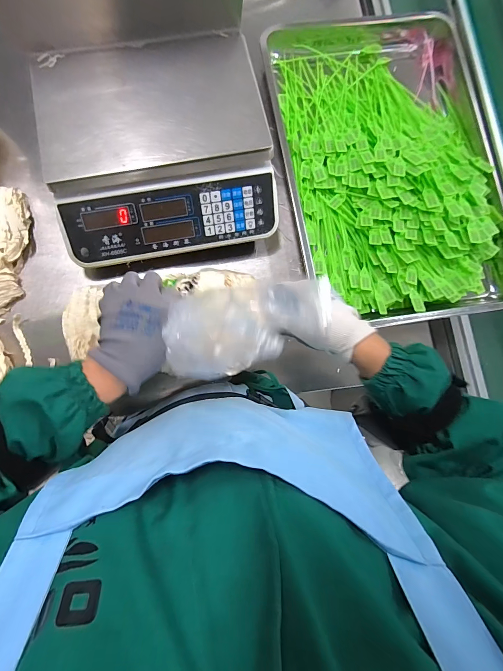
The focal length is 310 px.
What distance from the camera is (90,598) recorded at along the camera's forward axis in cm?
14.3

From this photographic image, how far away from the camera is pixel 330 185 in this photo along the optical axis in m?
0.568

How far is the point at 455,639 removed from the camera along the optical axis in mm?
148

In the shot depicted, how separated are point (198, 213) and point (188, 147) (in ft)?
0.307

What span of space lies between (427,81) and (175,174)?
59.9 centimetres

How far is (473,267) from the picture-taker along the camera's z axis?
22.56 inches

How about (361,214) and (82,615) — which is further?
(361,214)

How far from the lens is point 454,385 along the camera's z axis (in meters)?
0.336

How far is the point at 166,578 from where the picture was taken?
15.2cm

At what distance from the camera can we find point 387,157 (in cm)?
56.2

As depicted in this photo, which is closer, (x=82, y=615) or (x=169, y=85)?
(x=82, y=615)

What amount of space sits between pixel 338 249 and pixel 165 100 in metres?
0.369

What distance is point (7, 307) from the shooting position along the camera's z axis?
486 mm

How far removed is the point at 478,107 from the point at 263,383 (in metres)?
0.672

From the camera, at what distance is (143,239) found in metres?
0.472

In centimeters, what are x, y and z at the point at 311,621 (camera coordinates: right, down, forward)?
(2.2, 11.4, 13.3)

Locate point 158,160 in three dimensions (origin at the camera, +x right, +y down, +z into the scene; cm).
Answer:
(-13.8, -25.7, 42.6)

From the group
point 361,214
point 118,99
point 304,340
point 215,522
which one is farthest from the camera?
point 361,214

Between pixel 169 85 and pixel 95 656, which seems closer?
pixel 95 656

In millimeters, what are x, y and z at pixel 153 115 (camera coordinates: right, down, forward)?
(-147, -328, 429)

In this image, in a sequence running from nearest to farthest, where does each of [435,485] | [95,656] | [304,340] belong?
[95,656] → [435,485] → [304,340]

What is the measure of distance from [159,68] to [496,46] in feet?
3.113

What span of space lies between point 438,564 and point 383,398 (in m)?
0.183
